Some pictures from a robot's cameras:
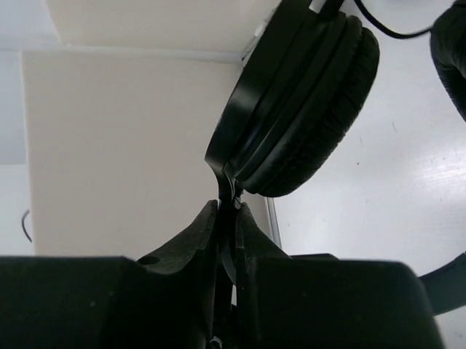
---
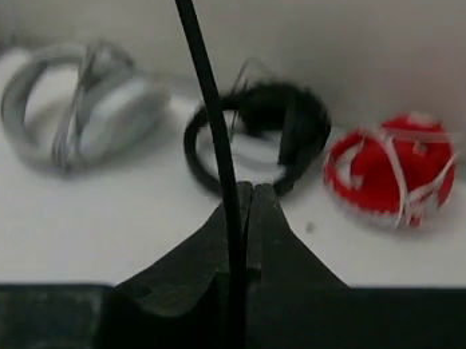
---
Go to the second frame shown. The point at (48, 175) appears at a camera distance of 65.0 centimeters.
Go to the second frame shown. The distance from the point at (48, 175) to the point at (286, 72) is 32.8 centimeters.
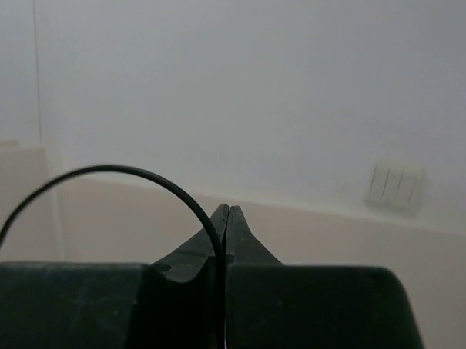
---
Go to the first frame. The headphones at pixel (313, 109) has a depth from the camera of 9.5 centimeters.
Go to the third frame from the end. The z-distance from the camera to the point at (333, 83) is 9.3 centimeters.
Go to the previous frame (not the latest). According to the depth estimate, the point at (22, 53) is 86.7 centimeters from the camera.
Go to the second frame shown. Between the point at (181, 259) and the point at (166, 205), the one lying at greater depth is the point at (166, 205).
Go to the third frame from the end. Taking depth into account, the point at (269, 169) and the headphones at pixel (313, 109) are 2.6 centimeters apart.
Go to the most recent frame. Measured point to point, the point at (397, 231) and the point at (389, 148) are 15.6 centimeters apart.
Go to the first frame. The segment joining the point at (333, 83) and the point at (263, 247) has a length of 5.7 centimeters.
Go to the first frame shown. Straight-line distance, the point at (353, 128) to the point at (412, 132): 10.6 centimeters.
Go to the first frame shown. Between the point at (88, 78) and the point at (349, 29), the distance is 76.3 centimeters.
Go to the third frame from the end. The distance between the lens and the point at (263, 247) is 8.7 centimeters.
